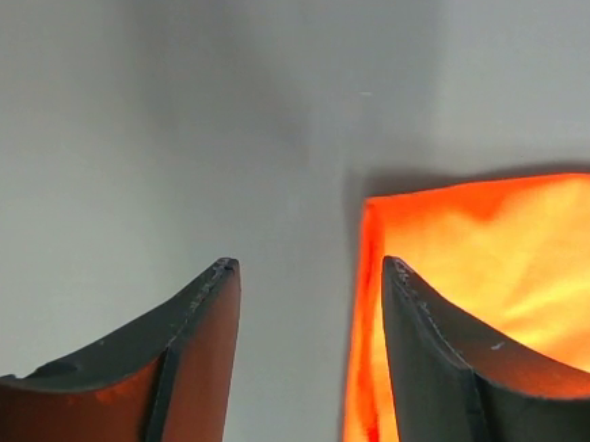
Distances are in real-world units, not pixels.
What distance separates the point at column 427, row 110 from the point at column 421, row 339? A rough figure will do. Tell me briefly.
I get 101 millimeters.

What's the depth to the point at column 427, row 110? A rough figure will do. Tell me briefly.
About 173 millimeters from the camera.

Which object lies further away from the lens, the point at column 421, row 339 or the point at column 361, row 129? Tell me briefly.
Probably the point at column 361, row 129.

Checking: how far is the point at column 334, row 403 from my camera right now? A rough figure will do. Tell me briefly.
It's about 253 millimeters away.

